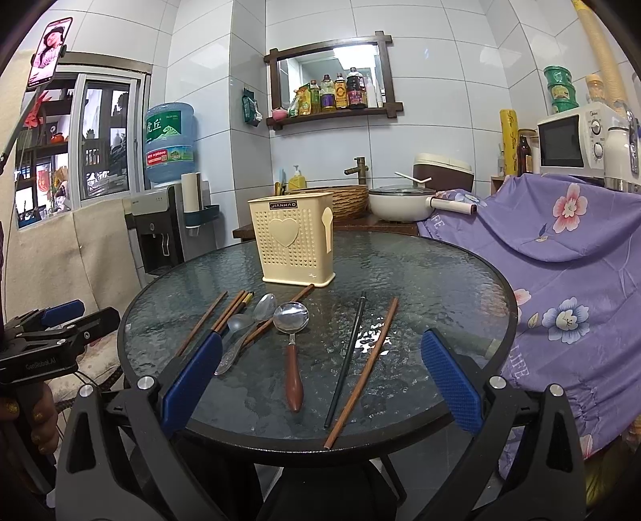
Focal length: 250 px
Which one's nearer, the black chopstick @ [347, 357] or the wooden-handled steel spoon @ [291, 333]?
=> the black chopstick
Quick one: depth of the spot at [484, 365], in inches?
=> 7.7 inches from the camera.
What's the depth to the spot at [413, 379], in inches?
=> Somewhere near 7.9 inches.
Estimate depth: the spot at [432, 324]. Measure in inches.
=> Estimated at 11.2 inches.
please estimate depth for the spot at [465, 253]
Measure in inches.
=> Roughly 20.9 inches.
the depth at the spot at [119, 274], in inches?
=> The depth is 35.5 inches.
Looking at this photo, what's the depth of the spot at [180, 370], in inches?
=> 2.9 inches or so.
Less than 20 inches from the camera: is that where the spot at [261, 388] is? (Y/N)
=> Y
